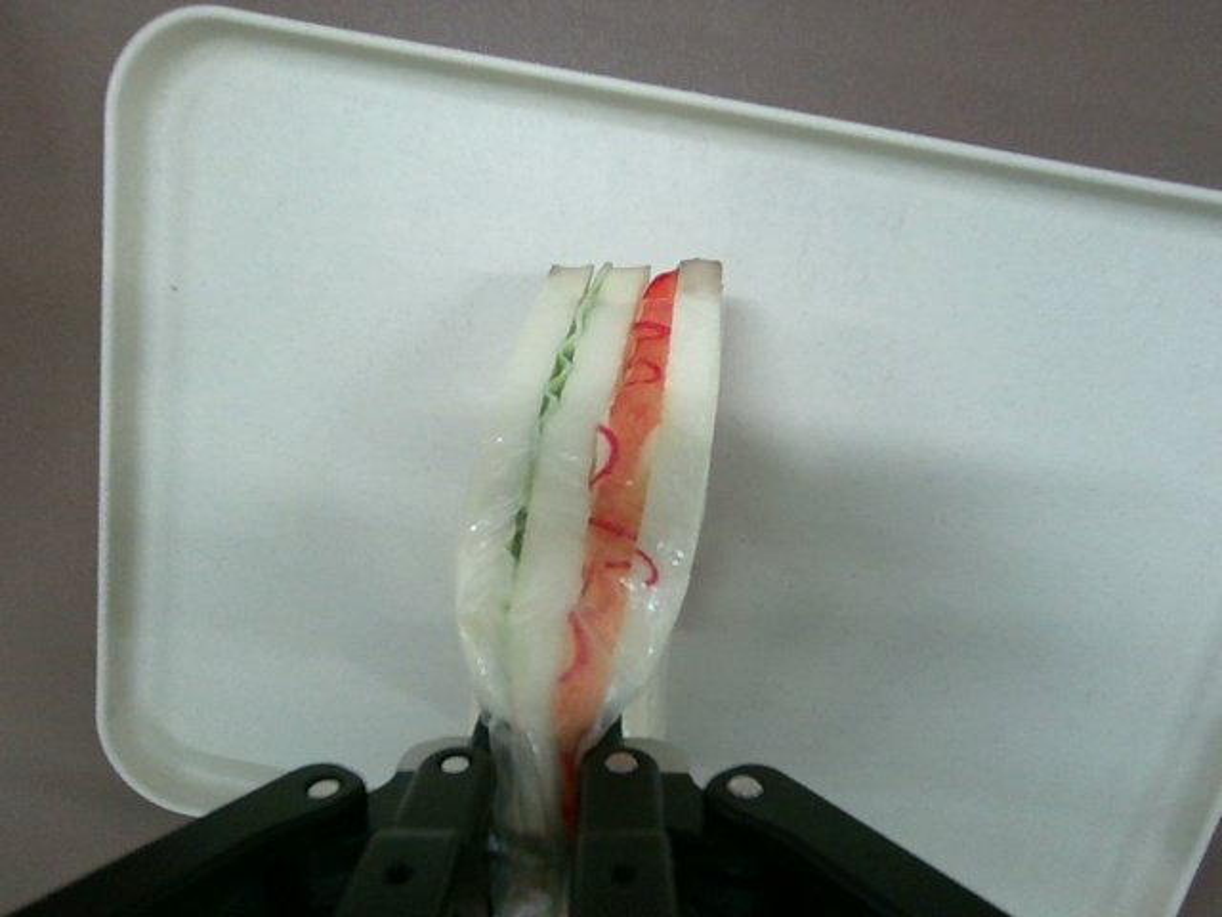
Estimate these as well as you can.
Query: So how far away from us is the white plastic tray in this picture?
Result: ~0.237 metres
